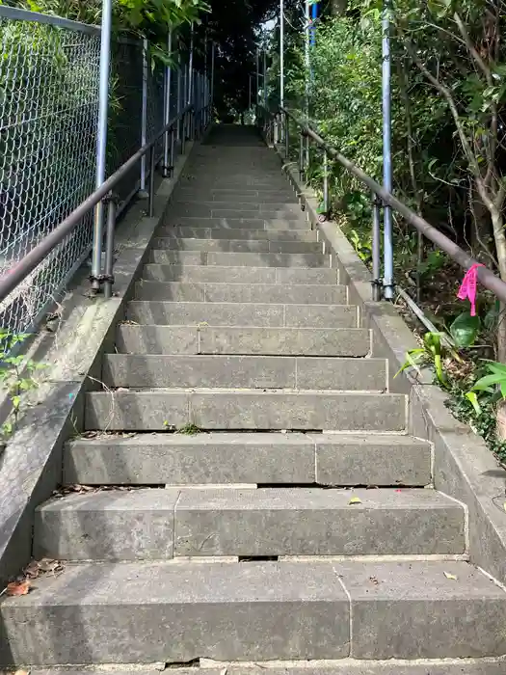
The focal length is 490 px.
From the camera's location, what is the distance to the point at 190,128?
9.31 meters

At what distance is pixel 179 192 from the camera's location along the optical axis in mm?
5945

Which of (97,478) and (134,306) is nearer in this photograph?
(97,478)

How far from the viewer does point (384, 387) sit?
2.82 m

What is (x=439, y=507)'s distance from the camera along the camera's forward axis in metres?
1.97

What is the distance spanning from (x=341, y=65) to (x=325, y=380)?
134 inches

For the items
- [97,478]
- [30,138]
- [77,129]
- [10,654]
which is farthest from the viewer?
[77,129]

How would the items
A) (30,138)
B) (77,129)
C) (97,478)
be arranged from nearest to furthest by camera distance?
(97,478) → (30,138) → (77,129)

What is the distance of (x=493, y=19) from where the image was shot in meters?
2.47

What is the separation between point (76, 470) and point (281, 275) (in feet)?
7.41

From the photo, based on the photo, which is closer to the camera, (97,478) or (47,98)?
(97,478)

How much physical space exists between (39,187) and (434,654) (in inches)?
112

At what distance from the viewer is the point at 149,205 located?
14.8ft

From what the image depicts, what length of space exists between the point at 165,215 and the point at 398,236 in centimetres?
239

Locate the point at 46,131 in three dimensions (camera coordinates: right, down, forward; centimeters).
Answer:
(-118, -118, 283)

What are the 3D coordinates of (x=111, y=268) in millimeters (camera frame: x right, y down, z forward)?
(-898, -437, 3131)

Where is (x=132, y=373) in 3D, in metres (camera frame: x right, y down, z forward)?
(-0.67, 0.20, 2.74)

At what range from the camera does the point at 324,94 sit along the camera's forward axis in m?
5.14

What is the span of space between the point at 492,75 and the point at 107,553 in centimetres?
275

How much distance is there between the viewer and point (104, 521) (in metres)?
1.89

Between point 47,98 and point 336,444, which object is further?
point 47,98

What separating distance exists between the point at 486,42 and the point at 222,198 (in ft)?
12.4

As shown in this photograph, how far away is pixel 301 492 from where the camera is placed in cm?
215
